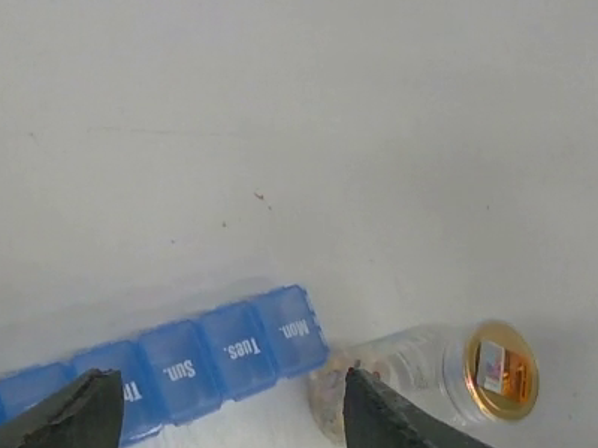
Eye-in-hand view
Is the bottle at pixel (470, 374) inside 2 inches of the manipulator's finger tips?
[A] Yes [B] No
[B] No

